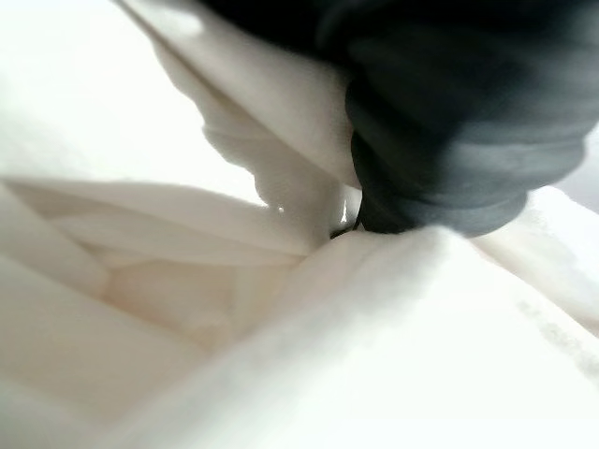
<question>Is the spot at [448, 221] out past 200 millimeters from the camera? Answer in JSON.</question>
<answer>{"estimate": false}</answer>
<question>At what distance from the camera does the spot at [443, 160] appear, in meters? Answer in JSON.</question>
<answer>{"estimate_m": 0.064}</answer>
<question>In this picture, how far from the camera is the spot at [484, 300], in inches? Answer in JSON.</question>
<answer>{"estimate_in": 3.5}</answer>
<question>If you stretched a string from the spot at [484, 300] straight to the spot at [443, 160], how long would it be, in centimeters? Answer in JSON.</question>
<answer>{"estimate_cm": 4.8}</answer>
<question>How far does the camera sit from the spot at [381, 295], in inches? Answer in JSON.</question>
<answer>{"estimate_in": 3.1}</answer>
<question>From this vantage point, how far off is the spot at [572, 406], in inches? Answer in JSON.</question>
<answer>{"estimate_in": 3.5}</answer>
